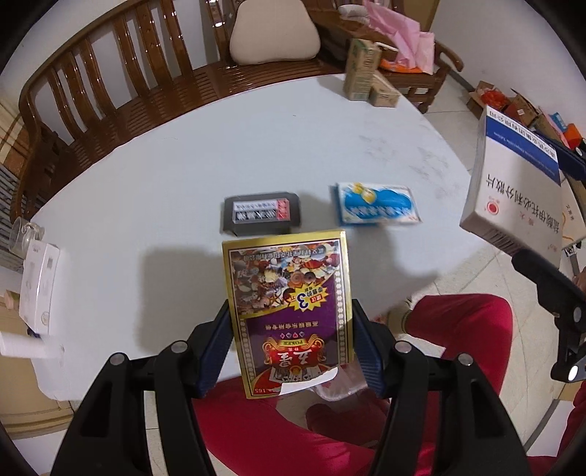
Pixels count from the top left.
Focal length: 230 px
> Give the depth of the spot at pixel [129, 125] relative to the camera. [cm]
70.0 cm
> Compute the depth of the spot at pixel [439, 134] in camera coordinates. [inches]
14.0 in
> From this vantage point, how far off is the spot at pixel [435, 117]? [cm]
111.9 cm
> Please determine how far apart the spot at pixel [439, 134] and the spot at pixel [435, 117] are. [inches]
47.6 in
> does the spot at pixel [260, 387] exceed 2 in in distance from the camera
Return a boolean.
true
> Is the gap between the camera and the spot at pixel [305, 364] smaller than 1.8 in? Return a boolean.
false
